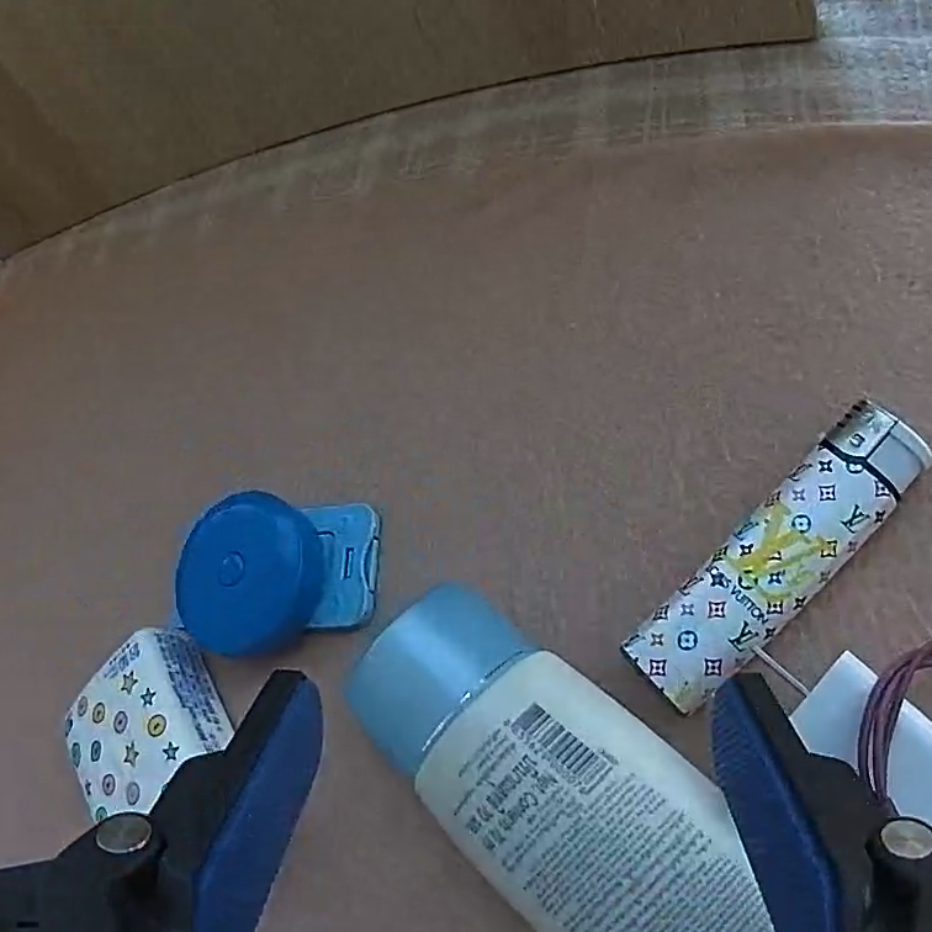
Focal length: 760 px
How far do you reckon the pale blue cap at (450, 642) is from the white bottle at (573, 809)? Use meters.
0.046 meters.
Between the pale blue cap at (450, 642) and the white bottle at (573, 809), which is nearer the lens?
The white bottle.
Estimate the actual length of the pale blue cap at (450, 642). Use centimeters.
4.1 centimeters.
